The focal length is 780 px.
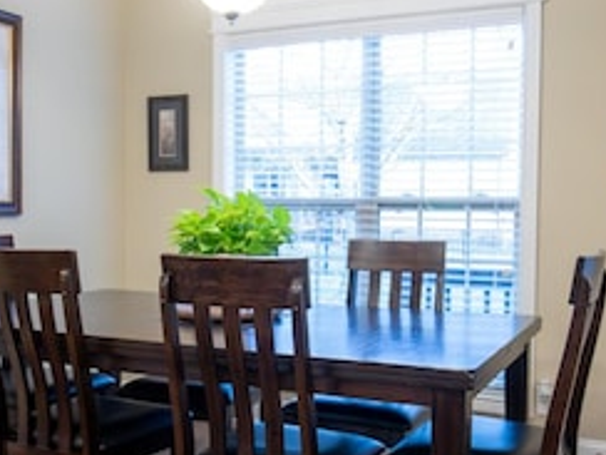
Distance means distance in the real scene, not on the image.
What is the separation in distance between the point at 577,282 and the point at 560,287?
1.50 metres

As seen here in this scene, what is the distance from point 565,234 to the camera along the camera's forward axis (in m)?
3.45

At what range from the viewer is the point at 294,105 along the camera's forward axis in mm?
4136

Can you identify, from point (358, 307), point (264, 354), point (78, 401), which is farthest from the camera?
point (358, 307)

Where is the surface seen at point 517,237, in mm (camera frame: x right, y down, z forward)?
(992, 48, 3598)

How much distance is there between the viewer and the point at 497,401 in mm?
3672

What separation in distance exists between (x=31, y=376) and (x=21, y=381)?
61 mm

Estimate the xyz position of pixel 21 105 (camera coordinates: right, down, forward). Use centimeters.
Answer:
(-134, -58, 379)

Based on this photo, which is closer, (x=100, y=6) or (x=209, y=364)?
(x=209, y=364)

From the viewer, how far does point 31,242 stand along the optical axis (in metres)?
3.90

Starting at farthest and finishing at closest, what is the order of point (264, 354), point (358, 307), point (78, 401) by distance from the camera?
point (358, 307), point (78, 401), point (264, 354)

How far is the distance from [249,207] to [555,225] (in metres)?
1.61

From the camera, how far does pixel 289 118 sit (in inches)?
164

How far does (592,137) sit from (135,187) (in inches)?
97.7

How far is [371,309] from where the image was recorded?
2945 millimetres

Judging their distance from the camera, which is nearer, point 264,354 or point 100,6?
point 264,354

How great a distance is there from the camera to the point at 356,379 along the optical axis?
1.99 metres

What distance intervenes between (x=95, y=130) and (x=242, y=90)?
32.7 inches

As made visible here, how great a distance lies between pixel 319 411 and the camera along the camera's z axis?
109 inches

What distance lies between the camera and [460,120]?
373 centimetres

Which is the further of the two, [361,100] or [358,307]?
[361,100]

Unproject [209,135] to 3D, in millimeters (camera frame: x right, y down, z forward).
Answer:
(-504, -498, 4291)

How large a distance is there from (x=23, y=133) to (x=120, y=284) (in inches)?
43.0
